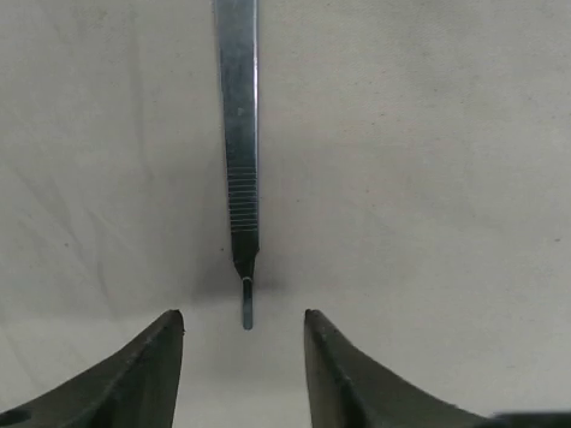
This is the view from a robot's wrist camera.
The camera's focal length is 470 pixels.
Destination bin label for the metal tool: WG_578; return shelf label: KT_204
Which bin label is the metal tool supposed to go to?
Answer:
The metal tool should go to the bin labelled WG_578.
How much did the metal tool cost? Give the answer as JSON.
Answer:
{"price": null, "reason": "The photo can't show what the tool cost."}
Approach-axis distance from fingertips to the ribbed grip located at (243, 200), please. (Unit: centimeters) Format: JSON
Answer:
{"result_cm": 3.0}
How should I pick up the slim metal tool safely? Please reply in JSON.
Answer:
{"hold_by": "the ridged section or the wider body", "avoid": "pressing on or bending the narrow tip"}
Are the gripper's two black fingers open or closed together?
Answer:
They are open, with a clear gap between them.
